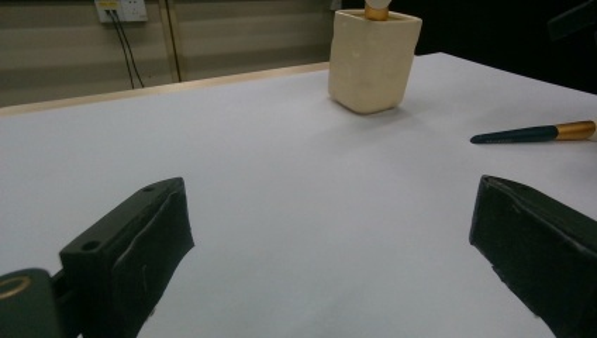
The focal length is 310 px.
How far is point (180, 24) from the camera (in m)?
1.334
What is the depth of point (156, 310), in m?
0.164
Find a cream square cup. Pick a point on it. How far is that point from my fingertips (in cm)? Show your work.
Where the fingertips would meet: pixel (324, 189), depth: about 11.4 cm
Cream square cup: pixel (373, 45), depth: about 32.8 cm
Forward = object depth - fingertip depth = 32.8 - 11.4 = 21.4 cm
Right of the fingertips: about 7.1 cm
Down from the fingertips: about -14.1 cm
Total distance = sqrt(forward^2 + right^2 + down^2) = sqrt(21.4^2 + 7.1^2 + (-14.1)^2) = 26.6 cm
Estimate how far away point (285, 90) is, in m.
0.438
